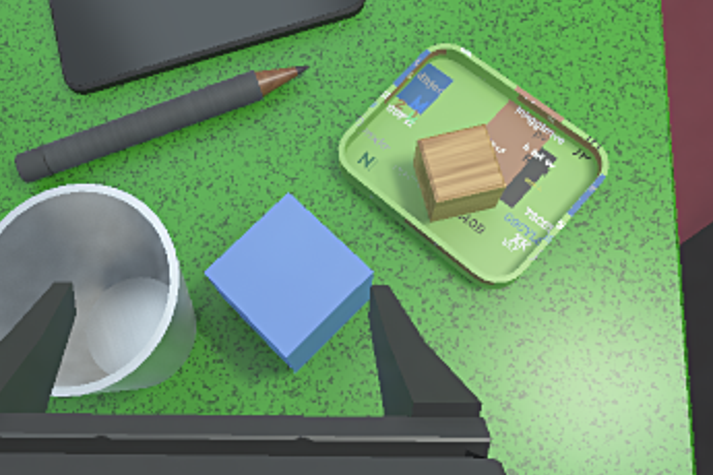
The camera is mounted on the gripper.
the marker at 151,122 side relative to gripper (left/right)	left
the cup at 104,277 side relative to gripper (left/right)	left
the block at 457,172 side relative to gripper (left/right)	right
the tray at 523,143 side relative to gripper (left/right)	right
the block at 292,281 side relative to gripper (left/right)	right
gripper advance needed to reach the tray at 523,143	0.170 m
